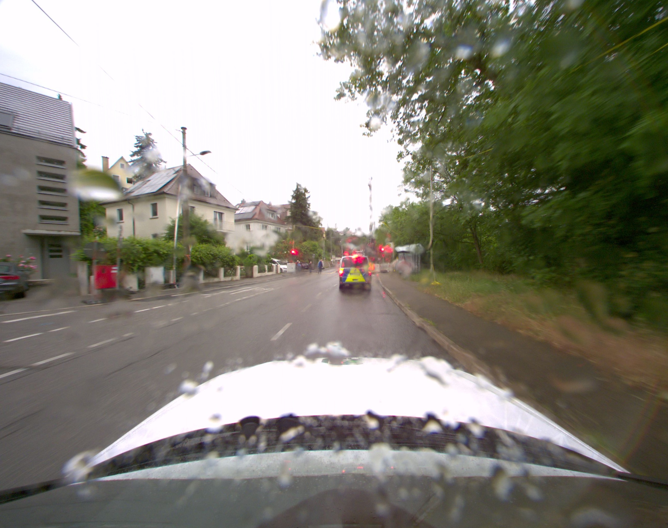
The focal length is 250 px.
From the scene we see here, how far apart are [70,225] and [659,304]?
78.4ft

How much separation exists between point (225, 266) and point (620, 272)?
20.8 meters

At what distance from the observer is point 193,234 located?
2079cm

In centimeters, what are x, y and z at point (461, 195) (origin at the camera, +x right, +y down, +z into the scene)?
(333, -179, 678)

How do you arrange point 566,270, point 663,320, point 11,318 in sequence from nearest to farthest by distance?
point 663,320 < point 566,270 < point 11,318

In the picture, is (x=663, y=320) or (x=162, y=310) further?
(x=162, y=310)

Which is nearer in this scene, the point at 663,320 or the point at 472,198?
the point at 663,320

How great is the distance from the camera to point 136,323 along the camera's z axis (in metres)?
6.02

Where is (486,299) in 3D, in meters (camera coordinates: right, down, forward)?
(3.82, 0.94, 6.46)

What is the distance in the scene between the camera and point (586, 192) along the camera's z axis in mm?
3792

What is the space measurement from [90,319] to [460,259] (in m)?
22.7

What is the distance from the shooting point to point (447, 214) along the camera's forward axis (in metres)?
17.3

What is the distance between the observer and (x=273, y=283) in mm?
17315

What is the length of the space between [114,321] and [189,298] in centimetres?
399

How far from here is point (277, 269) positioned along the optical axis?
34227 millimetres

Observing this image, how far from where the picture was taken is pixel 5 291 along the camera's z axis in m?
9.16

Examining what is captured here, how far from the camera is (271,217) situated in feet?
152

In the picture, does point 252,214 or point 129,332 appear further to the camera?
point 252,214

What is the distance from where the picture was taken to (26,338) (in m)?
4.93

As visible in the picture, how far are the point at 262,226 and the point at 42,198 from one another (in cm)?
3239

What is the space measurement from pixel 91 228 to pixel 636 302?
27730 millimetres

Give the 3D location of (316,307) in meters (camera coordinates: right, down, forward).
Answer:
(-0.76, 1.48, 8.38)

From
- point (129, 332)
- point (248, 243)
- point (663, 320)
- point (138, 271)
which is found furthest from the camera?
point (248, 243)
